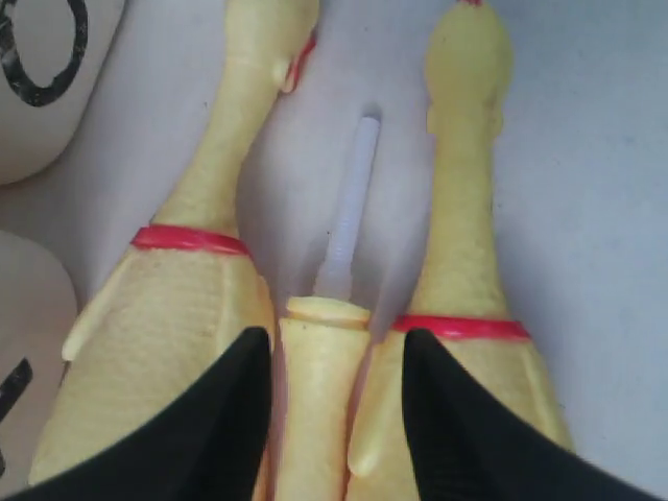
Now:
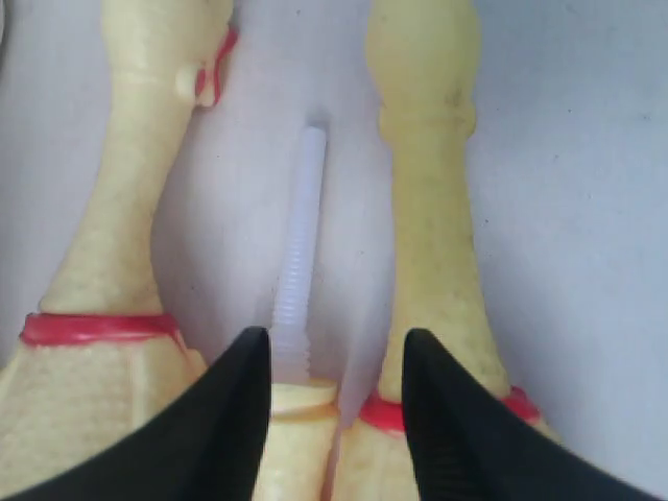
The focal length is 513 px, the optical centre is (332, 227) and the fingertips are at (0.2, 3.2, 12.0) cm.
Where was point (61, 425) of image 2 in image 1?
[169, 303]
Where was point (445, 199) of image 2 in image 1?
[475, 175]
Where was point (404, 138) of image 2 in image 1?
[448, 128]
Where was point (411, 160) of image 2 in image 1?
[452, 144]
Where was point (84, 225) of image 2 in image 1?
[194, 164]
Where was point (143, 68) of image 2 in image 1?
[252, 54]
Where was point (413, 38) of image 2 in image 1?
[465, 55]
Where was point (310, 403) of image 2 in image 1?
[351, 317]
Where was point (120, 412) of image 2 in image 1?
[213, 303]
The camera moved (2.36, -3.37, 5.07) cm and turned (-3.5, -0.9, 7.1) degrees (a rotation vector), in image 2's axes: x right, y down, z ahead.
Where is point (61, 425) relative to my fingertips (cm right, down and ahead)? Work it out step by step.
In image 1: (169, 303)
Lens distortion: small
With the camera's turn undone = (169, 303) rotated by (3.5, 0.9, -7.1) degrees = (188, 290)
Shift in y = 290 - 425 = -135 px
Pixels from centre = 290 - 227 = 63 px
Depth = (focal length * move down - pixels from centre * move ahead) / shift = (513 * (-3.37) - 63 * 5.07) / (-135) = (-1728.81 - 319.41) / (-135) = -2048.22 / (-135) = 15.2 cm
Right of the camera = (x - centre x) * depth / focal length = (61 - 332) * 15.2 / 513 = -8.0 cm
Down from the camera = (y - centre y) * depth / focal length = (425 - 227) * 15.2 / 513 = 5.9 cm
From the fingertips = (right, down, depth) - fingertips = (-8.0, 5.9, 15.2) - (0.2, 3.2, 12.0) = (-8.2, 2.7, 3.2) cm
Between the fingers? no
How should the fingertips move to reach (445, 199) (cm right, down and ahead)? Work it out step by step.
In image 1: (475, 175)
Lens distortion: small
With the camera's turn undone = (475, 175) rotated by (3.5, 0.9, -7.1) degrees = (475, 125)
Shift in y = 125 - 199 = -74 px
Pixels from centre = 125 - 227 = -102 px
Depth = (focal length * move down - pixels from centre * move ahead) / shift = (513 * (-3.37) - (-102) * 5.07) / (-74) = (-1728.81 - (-517.14)) / (-74) = -1211.67 / (-74) = 16.4 cm
Right of the camera = (x - centre x) * depth / focal length = (445 - 332) * 16.4 / 513 = 3.6 cm
Down from the camera = (y - centre y) * depth / focal length = (199 - 227) * 16.4 / 513 = -0.9 cm
From the fingertips = (right, down, depth) - fingertips = (3.6, -0.9, 16.4) - (0.2, 3.2, 12.0) = (3.4, -4.1, 4.4) cm
Between the fingers? no
